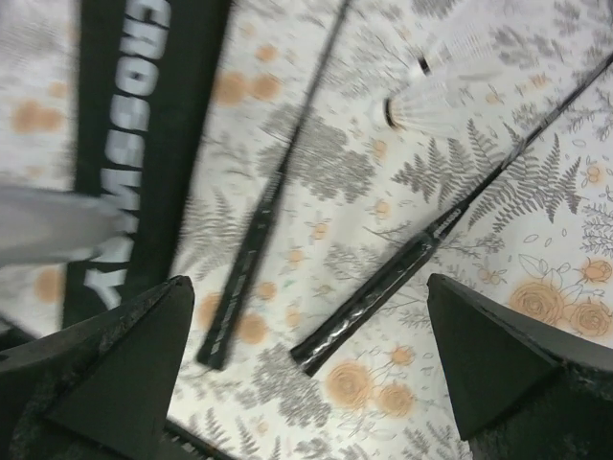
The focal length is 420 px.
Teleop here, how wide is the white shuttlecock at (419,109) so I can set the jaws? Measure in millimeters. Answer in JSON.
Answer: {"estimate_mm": 50}
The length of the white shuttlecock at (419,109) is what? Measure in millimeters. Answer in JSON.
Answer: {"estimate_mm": 71}
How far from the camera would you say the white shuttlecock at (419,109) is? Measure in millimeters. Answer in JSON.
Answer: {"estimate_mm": 389}
